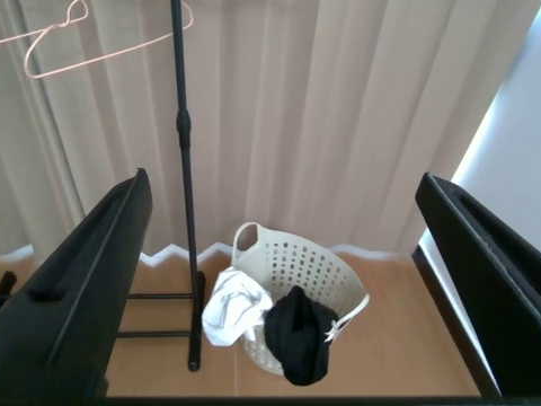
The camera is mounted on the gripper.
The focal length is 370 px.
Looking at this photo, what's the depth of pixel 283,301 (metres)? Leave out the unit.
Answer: 1.06
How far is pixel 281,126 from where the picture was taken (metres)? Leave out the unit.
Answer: 1.24
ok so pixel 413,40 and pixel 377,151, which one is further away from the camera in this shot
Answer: pixel 377,151
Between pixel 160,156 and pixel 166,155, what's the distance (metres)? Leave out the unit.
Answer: 0.03
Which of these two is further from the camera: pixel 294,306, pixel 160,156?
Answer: pixel 160,156
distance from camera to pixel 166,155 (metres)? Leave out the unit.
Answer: 1.28
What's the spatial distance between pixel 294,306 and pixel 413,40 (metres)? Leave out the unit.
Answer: 0.83
